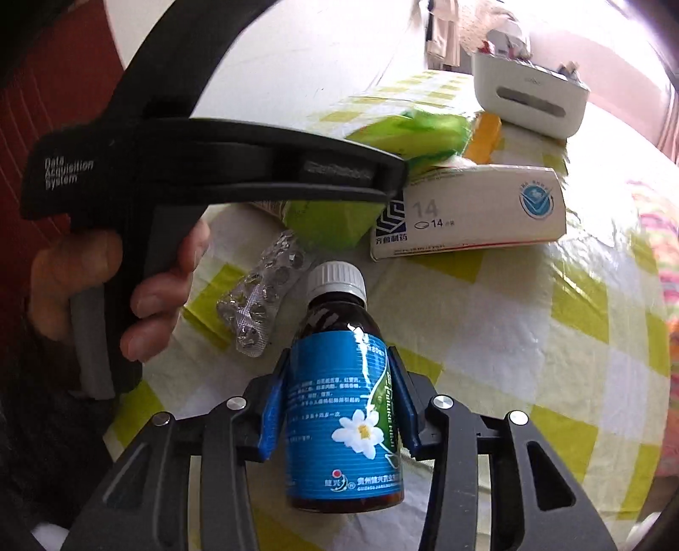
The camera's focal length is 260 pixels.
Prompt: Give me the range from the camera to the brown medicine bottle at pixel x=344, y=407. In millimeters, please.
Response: About 77 mm.

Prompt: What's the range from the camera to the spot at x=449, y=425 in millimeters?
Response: About 64 mm.

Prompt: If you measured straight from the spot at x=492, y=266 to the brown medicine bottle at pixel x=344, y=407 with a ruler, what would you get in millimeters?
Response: About 127 mm.

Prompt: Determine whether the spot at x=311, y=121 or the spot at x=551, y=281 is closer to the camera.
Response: The spot at x=551, y=281.

